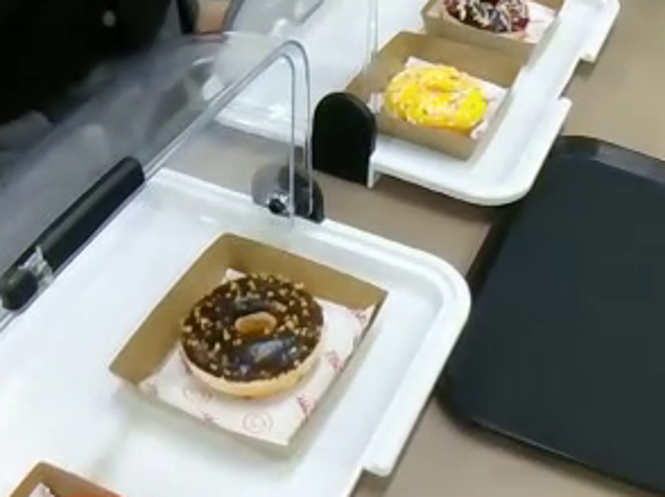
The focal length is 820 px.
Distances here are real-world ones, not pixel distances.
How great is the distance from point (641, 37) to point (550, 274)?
0.442 m

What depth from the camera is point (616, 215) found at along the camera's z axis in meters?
0.669

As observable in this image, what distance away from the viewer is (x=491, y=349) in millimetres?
561

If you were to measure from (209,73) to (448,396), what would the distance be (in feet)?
0.825

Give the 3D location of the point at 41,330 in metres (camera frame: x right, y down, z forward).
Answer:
(-0.208, 0.056, 0.559)

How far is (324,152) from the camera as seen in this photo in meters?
0.683

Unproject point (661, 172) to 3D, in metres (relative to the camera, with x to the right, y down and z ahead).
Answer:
(0.298, -0.073, 0.705)

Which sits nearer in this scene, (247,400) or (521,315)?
(247,400)

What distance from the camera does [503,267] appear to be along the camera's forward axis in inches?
24.35

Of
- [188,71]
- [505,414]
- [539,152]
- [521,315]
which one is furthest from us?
[539,152]

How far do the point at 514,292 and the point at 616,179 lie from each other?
0.184m

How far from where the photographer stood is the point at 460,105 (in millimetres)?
715

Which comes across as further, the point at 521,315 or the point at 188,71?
the point at 521,315

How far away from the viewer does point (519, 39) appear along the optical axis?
2.763 ft

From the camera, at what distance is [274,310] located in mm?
539

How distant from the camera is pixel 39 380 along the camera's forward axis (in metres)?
0.528

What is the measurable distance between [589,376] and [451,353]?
0.098 m

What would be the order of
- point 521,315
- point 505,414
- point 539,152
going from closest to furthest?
1. point 505,414
2. point 521,315
3. point 539,152

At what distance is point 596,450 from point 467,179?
268mm

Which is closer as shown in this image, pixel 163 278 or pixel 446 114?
pixel 163 278

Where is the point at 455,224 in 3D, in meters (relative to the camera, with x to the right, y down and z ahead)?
(0.099, -0.020, 0.656)

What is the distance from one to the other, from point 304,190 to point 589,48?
1.371 ft

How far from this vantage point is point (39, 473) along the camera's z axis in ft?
1.468
